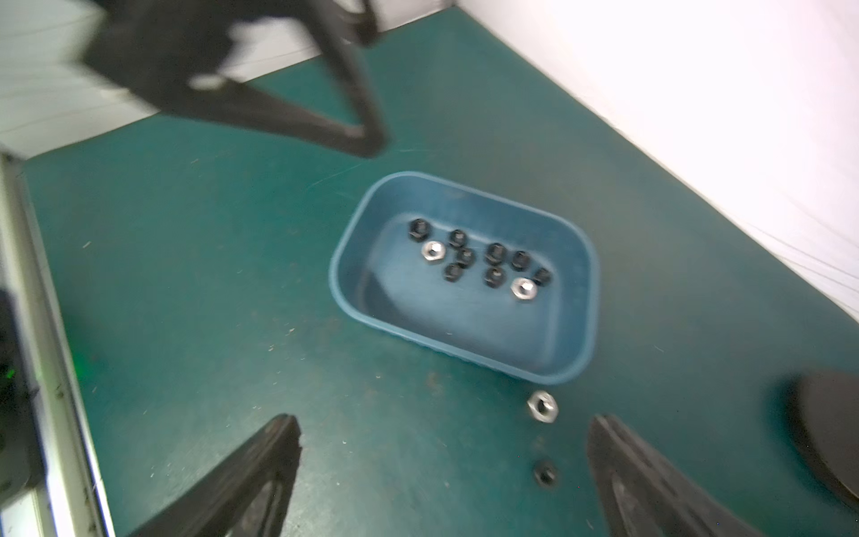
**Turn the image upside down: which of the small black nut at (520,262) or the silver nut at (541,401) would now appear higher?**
the silver nut

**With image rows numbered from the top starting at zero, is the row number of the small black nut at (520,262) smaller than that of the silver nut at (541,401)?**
yes

